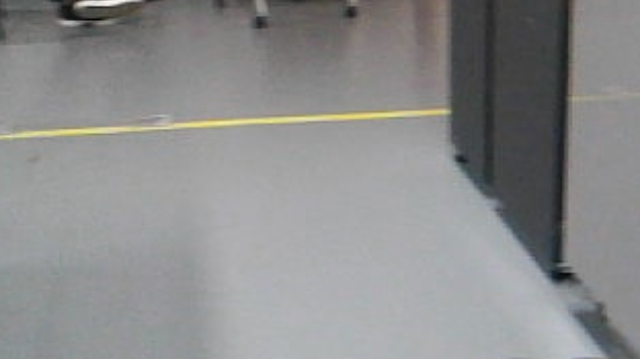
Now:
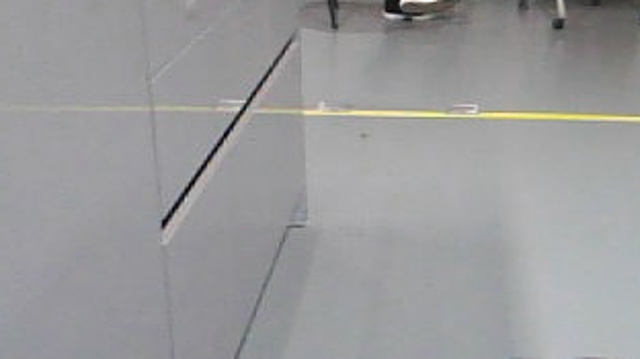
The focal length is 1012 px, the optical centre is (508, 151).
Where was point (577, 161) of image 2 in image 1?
[278, 166]
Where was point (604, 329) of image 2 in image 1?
[306, 344]
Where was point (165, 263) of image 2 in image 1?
out of view
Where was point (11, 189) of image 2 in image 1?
out of view
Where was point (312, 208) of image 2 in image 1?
out of view
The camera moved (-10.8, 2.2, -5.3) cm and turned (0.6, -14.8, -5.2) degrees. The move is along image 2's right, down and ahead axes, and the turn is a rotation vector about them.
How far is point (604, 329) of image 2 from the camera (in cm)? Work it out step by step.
Same point in image 1: (306, 344)
Lens distortion: small
Corrected for the turn = (306, 344) rotated by (-0.6, 14.8, 5.2) degrees = (553, 344)
Disparity in x = 553 - 604 = -51 px
Pixels from centre = 553 - 508 = 45 px
Depth = (focal length × move right - pixels from centre × move ahead) / disparity = (1012 × (-10.8) - 45 × (-5.3)) / (-51) = (-10929.6 - (-238.5)) / (-51) = -10691.1 / (-51) = 209.6 cm
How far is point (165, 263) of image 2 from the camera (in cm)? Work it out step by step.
Same point in image 1: out of view, so can't triangulate
Depth ≈ 131.6 cm
